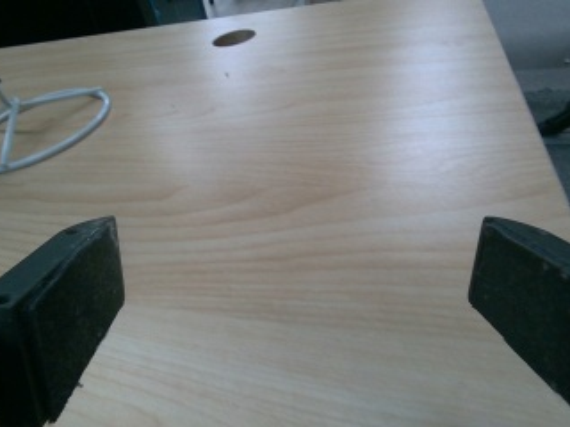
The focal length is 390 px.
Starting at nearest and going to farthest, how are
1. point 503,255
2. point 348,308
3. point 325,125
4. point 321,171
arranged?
1. point 503,255
2. point 348,308
3. point 321,171
4. point 325,125

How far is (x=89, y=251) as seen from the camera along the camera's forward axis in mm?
77

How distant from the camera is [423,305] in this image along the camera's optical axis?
0.515ft

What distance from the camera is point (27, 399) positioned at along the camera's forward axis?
59mm

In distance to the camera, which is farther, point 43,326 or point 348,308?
point 348,308

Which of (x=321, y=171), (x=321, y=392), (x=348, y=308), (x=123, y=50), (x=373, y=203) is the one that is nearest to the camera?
(x=321, y=392)

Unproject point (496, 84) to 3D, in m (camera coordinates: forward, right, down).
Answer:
(0.261, 0.139, -0.085)

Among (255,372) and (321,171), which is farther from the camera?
(321,171)

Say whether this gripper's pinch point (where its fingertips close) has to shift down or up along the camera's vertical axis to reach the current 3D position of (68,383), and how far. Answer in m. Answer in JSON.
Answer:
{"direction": "down", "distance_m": 0.024}

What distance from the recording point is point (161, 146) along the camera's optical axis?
280 millimetres

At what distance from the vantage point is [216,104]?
1.027 ft

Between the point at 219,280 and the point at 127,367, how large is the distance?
54mm

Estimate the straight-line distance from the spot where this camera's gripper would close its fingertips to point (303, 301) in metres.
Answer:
0.063

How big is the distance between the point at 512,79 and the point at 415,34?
11.0 cm

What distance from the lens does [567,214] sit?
6.94 inches

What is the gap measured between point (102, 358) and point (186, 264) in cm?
5.6

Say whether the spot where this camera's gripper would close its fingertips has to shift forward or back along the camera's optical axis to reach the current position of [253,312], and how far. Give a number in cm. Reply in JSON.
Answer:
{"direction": "forward", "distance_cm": 5.4}

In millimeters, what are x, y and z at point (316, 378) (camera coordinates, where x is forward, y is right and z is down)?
(143, 11, 60)

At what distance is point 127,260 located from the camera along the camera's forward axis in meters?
0.200

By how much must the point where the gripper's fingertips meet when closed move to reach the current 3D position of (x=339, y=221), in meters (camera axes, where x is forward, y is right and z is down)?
(0.084, 0.024, -0.002)

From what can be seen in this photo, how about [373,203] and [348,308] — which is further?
[373,203]

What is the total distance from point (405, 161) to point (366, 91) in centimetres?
8.7

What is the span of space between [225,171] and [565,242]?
0.625 ft

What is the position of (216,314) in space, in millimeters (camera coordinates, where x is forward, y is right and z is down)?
(169, -30, 44)

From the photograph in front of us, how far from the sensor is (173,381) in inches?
5.88

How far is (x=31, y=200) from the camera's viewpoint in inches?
10.12

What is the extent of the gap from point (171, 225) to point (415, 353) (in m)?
0.140
